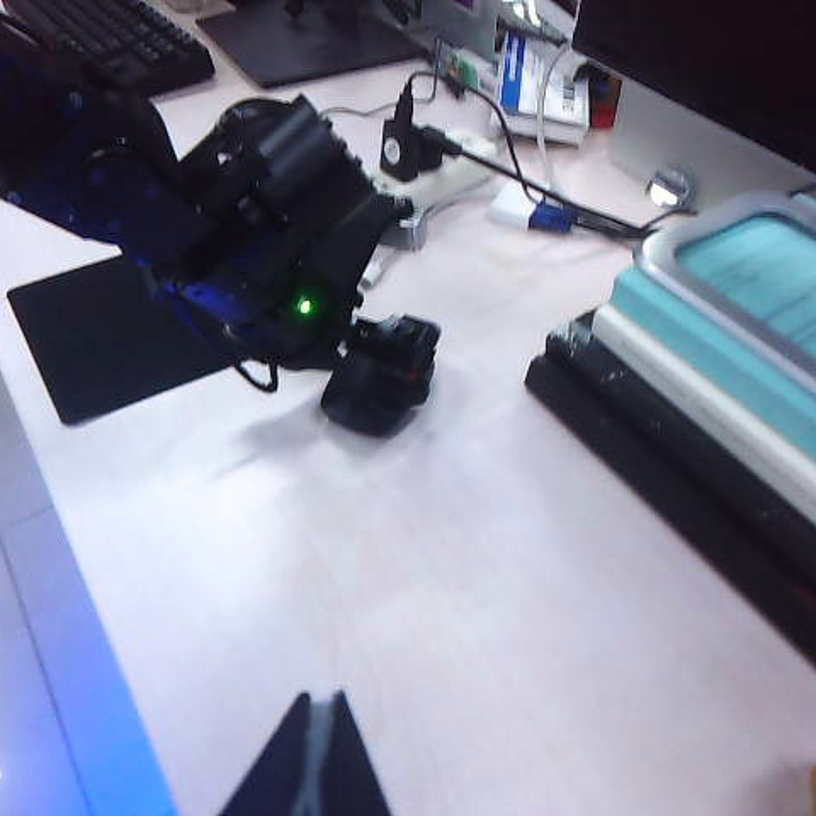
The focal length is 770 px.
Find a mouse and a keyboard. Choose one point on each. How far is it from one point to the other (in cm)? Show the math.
Mouse: at (361, 405), depth ≈ 50.5 cm
Keyboard: at (109, 45), depth ≈ 89.7 cm
Gap across the image ≈ 51.7 cm
Depth gap = 89.7 - 50.5 = 39.2 cm
Distance = √(gap across the image² + depth gap²) = √(51.7² + 39.2²) = 64.9 cm
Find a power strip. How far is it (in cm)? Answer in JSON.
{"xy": [449, 160], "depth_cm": 72.4}
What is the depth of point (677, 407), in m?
0.488
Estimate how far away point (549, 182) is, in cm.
75.8
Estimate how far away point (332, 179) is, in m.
0.390
